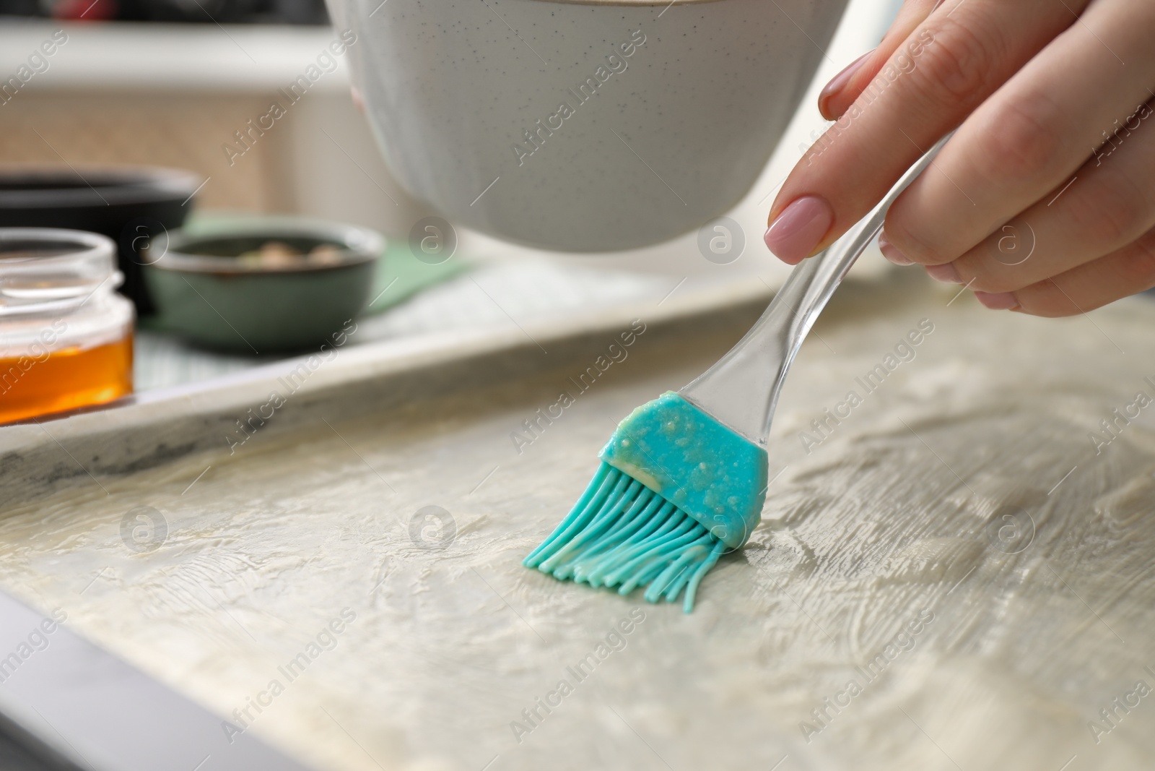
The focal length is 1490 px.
How far does the camera sit from the spot at (963, 209)? Answer: Around 298 millimetres
How far back from the lens is the pastry brush? Answer: Around 317 millimetres
Distance between the clear plastic brush handle at (785, 329) and the brush bristle at (629, 541) please Answer: Around 57 millimetres
How far from the camera would you say the spot at (1083, 198) is? Answer: Around 298 millimetres
Would you say the spot at (445, 415) or the brush bristle is farther from the camera? Answer: The spot at (445, 415)
Tell me how far it is between the pastry brush at (699, 447) and the spot at (1083, 198). Answer: Around 93 millimetres
What's the 3D distance the spot at (388, 64) to the spot at (445, 415)? Answer: Around 106 millimetres
